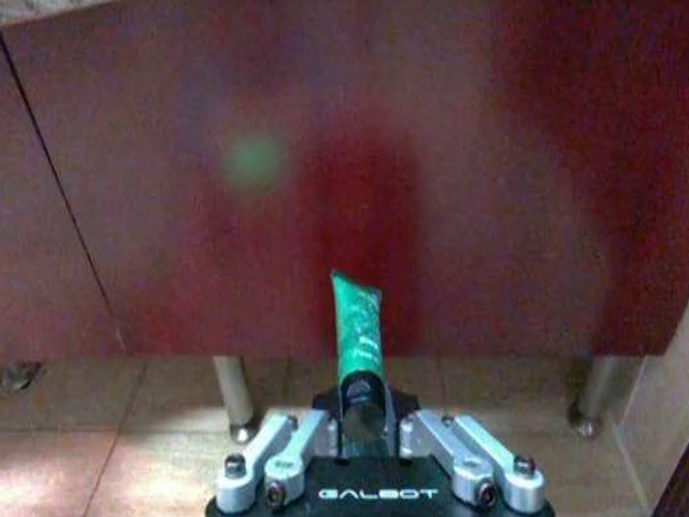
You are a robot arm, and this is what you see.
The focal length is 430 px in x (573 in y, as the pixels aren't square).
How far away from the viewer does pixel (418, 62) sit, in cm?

Maybe 42.3 cm.

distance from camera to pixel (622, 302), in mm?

Roughly 546 mm from the viewpoint.

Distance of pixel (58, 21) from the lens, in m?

I'd estimate 0.423 m.

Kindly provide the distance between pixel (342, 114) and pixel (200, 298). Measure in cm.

About 28.1 cm.

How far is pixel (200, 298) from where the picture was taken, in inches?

Approximately 23.0 in.

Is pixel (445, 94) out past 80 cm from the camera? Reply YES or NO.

NO

